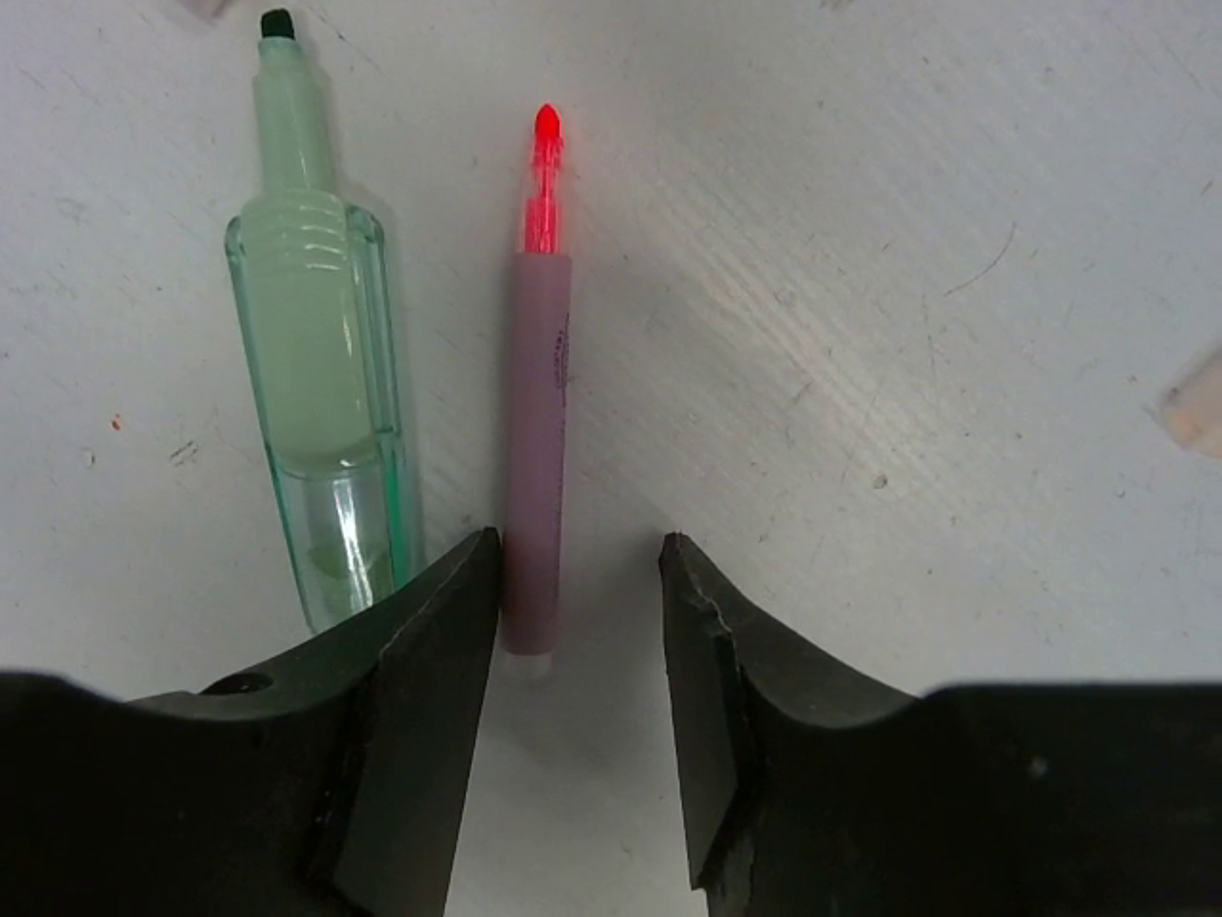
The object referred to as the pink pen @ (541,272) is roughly 110 mm long.
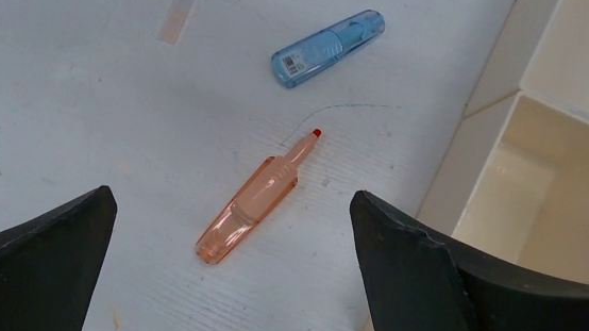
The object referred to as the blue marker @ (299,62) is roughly 85 mm long.
